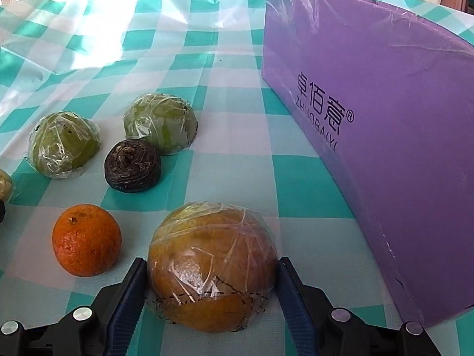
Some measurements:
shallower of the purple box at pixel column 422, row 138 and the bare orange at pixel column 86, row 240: purple box
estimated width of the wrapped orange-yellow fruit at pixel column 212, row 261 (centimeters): 5.4
